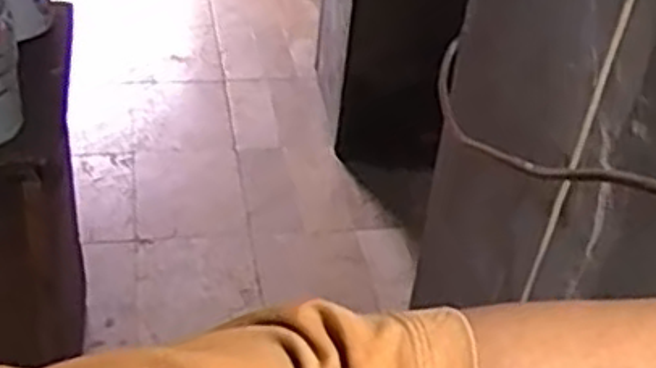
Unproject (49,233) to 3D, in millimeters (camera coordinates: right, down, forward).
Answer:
(-484, 86, 1579)

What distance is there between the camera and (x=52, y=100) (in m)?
1.60

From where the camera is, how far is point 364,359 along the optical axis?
1.018ft

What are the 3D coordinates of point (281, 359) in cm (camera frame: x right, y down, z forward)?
(-1.6, 6.2, 31.9)

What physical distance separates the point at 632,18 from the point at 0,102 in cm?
108.5

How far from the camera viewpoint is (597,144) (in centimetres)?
78.9

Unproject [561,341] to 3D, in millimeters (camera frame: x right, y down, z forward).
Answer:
(79, 53, 306)

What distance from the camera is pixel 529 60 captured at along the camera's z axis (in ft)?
3.04

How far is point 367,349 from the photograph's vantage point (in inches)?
12.31

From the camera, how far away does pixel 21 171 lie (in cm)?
150.2

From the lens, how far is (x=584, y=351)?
0.981 feet

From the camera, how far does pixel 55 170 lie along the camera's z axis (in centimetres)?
151.5

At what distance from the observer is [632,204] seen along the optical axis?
75.7 cm

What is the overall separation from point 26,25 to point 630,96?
1.46 metres
